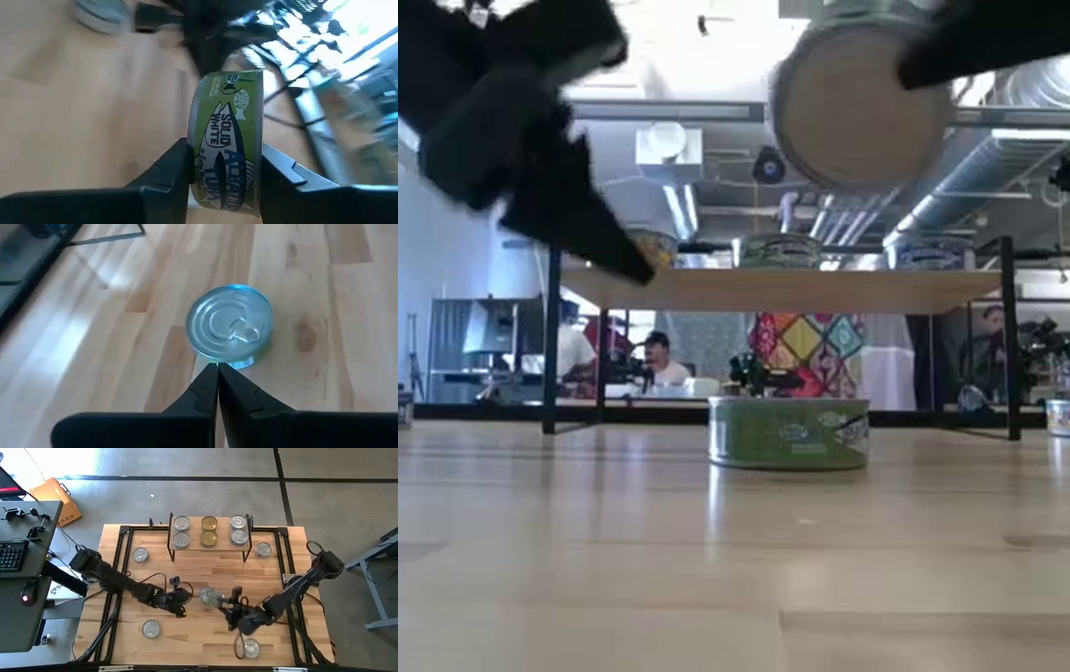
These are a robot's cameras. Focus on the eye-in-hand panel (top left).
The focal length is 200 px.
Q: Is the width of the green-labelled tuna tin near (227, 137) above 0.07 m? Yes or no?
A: No
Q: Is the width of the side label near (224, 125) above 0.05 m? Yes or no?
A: No
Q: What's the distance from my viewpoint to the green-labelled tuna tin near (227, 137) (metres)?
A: I'd say 0.085 m.
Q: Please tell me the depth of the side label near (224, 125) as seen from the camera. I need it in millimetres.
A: 87 mm.
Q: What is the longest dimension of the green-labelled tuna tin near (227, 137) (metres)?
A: Around 0.066 m long.
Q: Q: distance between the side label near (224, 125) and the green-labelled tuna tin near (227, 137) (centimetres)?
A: About 0.5 cm.
